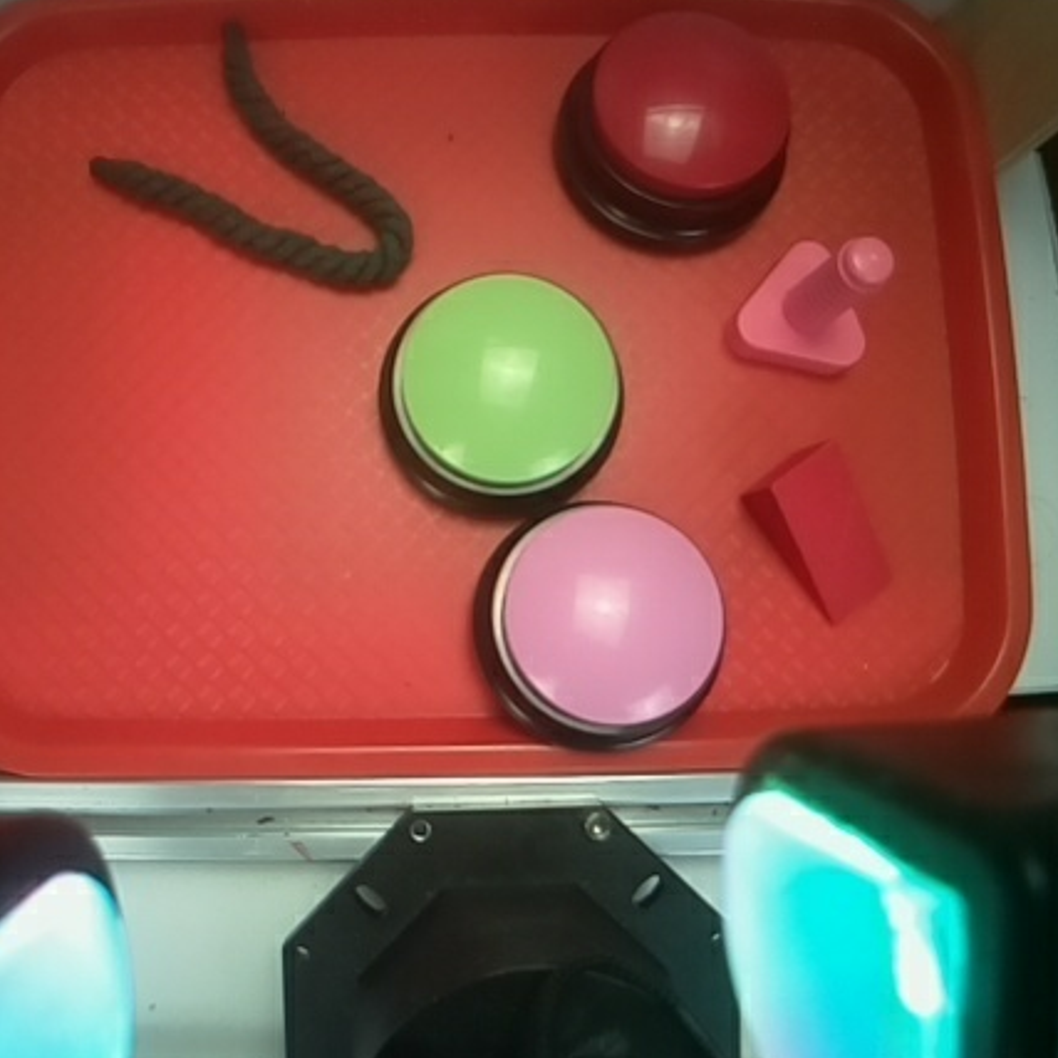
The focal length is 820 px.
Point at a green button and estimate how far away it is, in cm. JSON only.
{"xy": [504, 385], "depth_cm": 26.9}
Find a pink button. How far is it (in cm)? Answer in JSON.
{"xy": [613, 615], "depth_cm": 26.4}
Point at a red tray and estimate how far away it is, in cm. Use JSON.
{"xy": [177, 536], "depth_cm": 29.8}
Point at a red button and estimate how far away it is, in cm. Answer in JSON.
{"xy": [677, 105], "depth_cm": 27.9}
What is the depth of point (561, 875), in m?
0.270
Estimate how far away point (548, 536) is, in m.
0.269
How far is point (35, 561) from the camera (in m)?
0.297
